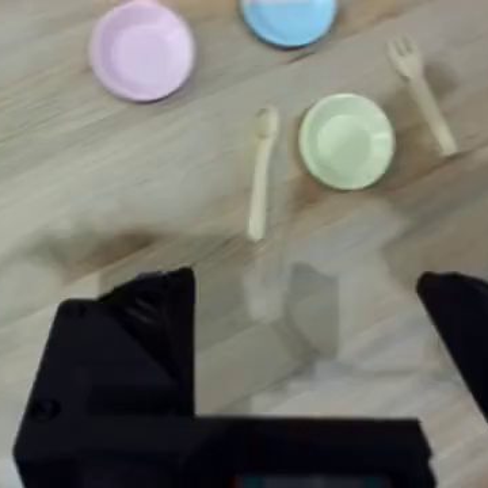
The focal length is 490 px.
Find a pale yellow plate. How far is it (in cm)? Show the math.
Location: (346, 129)
Endpoints: (347, 94), (347, 189)
Apparent size = 189 - 94 = 95 px
Actual size: about 7.9 cm
Distance from the camera = focal length * actual size / apparent size = 490 * 7.9 / 95 = 40.7 cm
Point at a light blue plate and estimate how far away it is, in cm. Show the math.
Location: (289, 22)
Endpoints: (248, 24), (331, 24)
Apparent size = 331 - 248 = 83 px
Actual size: about 7.0 cm
Distance from the camera = focal length * actual size / apparent size = 490 * 7.0 / 83 = 41.3 cm
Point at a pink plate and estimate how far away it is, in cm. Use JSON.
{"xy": [141, 46], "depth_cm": 39.1}
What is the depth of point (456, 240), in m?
0.420
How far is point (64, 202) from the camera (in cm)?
37.8
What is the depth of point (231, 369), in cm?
38.4
